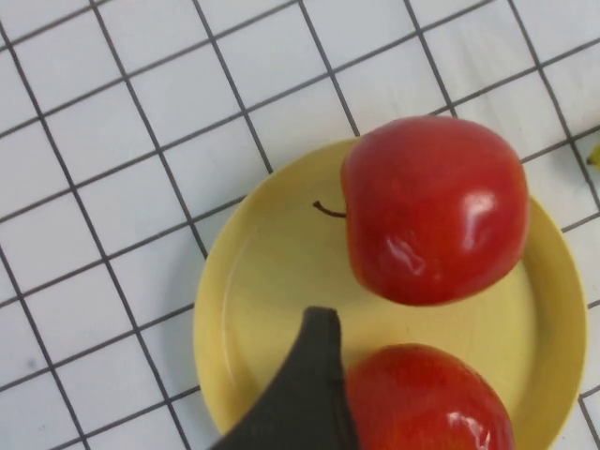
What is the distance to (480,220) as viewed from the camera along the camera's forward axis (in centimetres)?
19.4

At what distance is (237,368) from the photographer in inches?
11.11

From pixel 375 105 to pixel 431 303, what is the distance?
0.115 metres

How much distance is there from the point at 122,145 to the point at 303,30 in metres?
0.108

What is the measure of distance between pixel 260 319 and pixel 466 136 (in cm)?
13.7

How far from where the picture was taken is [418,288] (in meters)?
0.204

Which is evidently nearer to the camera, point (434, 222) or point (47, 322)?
point (434, 222)

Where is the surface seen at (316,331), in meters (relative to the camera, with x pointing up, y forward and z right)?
(-0.017, 0.098, 0.003)

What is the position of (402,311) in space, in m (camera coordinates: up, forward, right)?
(-0.039, 0.281, 0.053)

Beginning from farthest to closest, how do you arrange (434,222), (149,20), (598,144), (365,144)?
(149,20), (598,144), (365,144), (434,222)

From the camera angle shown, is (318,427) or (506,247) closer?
(318,427)

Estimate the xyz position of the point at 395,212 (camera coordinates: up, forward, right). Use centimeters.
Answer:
(0.7, 19.8, 3.4)

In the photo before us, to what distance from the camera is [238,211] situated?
0.264 m

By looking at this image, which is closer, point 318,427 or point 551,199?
point 318,427

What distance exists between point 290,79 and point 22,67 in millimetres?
137

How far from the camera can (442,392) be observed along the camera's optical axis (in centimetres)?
21.2

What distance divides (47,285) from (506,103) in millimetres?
247

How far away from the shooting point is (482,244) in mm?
196

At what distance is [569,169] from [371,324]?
12.3 centimetres

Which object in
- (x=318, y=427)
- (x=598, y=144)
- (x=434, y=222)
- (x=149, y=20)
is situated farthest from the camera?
(x=149, y=20)

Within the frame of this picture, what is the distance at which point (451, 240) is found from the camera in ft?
0.637

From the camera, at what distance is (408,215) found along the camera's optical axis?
19.6 cm

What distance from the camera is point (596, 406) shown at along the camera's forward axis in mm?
277
